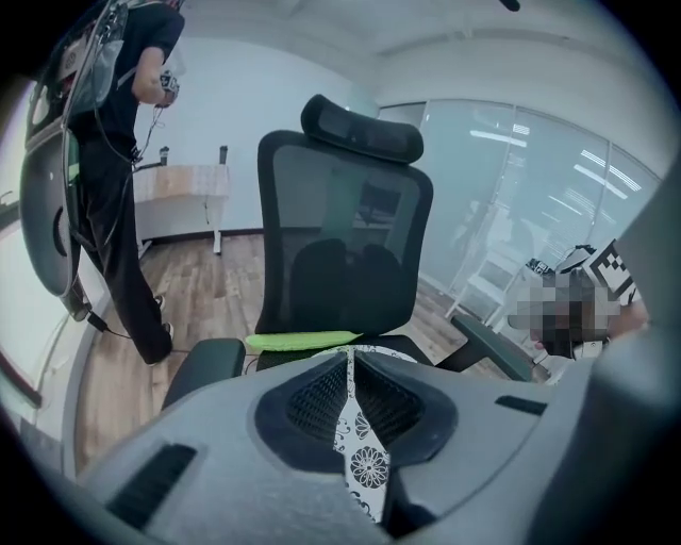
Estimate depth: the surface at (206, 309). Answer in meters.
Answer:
~0.880 m.
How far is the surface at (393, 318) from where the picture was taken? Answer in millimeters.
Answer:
~503 mm.
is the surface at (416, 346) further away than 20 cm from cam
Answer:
Yep.
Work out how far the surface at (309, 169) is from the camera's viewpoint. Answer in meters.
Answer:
~0.344 m.
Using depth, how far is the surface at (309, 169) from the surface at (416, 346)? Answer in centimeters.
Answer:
~60.2 cm.
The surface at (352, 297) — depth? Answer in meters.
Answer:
~0.431 m.
